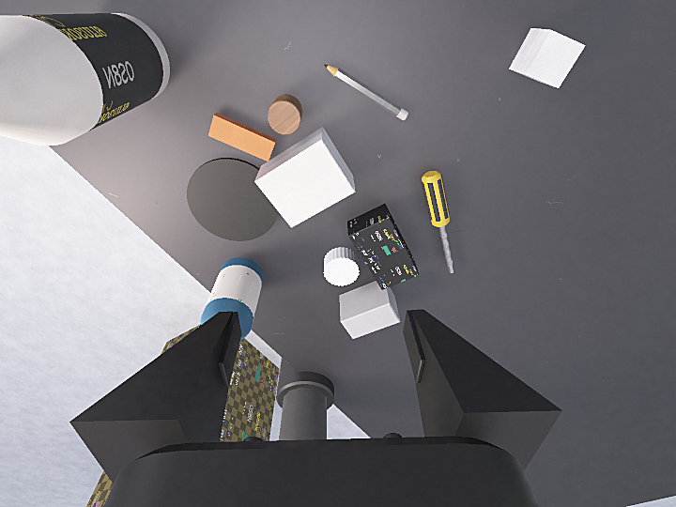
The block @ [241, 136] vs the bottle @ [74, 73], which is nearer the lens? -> The bottle.
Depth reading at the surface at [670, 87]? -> Roughly 32.1cm.
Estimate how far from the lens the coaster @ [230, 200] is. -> Roughly 37.1cm.
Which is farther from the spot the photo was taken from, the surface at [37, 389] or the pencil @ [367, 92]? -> The surface at [37, 389].
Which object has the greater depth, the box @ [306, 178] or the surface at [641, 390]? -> The surface at [641, 390].
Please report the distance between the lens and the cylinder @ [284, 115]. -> Roughly 30.1cm.
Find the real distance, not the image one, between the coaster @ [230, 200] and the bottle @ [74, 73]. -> Roughly 18.7cm.
